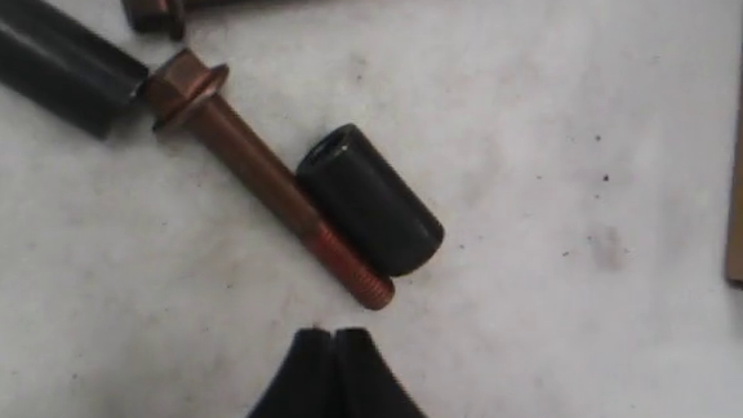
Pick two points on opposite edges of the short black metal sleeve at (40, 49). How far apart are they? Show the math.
Physical size ≈ 1.7 cm
Edge pixels: (15, 90), (63, 14)
Size in the image = sqrt((63 - 15)^2 + (90 - 14)^2) = 90 px
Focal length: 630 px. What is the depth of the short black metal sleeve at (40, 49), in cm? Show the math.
Distance = focal length * physical size / size in the image = 630 * 1.7 / 90 = 11.9 cm
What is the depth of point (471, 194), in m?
0.165
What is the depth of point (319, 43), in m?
0.147
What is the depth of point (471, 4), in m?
0.159
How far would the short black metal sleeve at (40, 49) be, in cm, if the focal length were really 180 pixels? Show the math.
Distance = focal length * physical size / size in the image = 180 * 1.7 / 90 = 3.4 cm
